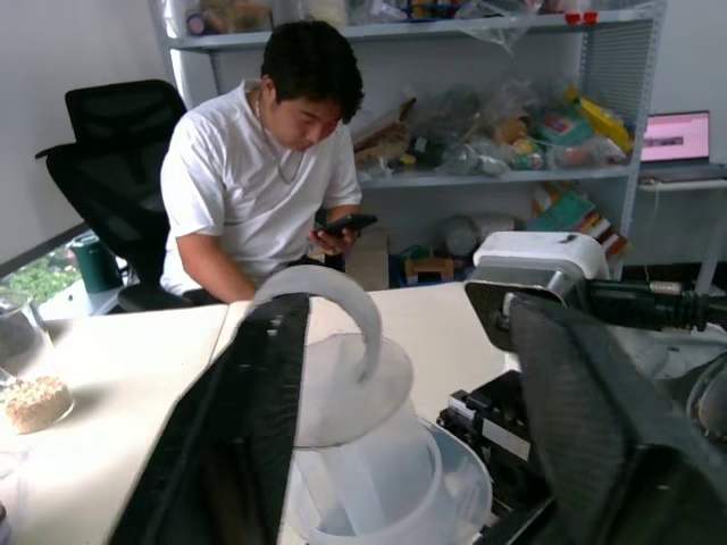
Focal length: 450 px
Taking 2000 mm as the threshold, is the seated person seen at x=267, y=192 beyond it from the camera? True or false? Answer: False
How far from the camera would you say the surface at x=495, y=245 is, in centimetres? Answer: About 16.4 cm
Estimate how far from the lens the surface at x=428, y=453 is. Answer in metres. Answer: About 0.150 m
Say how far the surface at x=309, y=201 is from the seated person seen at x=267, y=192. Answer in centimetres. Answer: About 11.9 cm
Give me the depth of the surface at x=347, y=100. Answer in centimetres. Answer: About 86.7 cm
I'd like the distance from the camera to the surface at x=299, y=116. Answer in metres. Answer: About 0.888 m
